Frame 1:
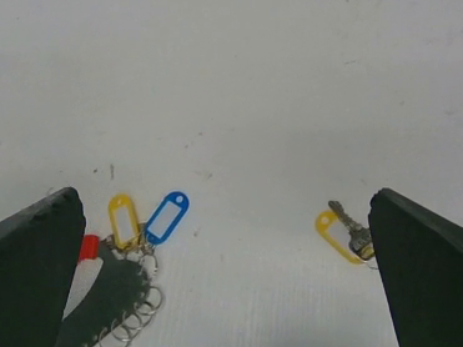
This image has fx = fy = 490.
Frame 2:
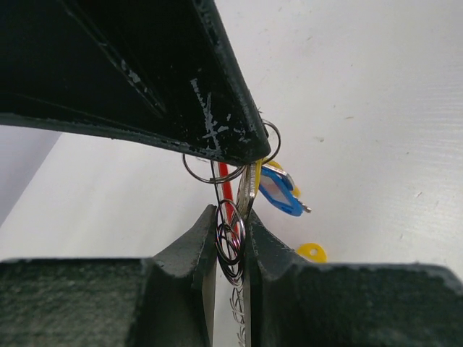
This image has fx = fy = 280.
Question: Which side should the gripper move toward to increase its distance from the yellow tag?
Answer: Left.

